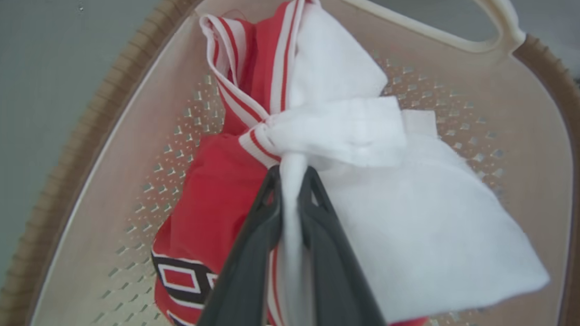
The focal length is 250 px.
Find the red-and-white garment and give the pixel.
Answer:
(383, 226)

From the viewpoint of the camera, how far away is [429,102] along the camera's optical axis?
19.5cm

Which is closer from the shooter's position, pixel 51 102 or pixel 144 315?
pixel 144 315

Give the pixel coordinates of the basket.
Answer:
(578, 185)

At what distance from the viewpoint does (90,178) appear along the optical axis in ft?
0.349

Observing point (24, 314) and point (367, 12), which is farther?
point (367, 12)

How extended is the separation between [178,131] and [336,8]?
0.420ft

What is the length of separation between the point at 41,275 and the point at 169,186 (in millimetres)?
78

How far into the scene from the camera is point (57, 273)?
0.100m

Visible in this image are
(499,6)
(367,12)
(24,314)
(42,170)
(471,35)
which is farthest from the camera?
(471,35)

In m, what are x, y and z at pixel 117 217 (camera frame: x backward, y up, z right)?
(-0.128, -0.028, -0.090)

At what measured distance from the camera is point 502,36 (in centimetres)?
13.6

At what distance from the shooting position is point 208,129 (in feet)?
0.607

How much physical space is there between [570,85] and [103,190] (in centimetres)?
24.9

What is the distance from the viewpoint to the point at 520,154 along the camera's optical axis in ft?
0.512

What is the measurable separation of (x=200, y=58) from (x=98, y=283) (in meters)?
0.133

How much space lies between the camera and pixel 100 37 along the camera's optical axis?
0.273 meters

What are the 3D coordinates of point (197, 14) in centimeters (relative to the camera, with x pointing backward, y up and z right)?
(-12.9, 7.7, -4.8)

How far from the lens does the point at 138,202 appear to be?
142 mm
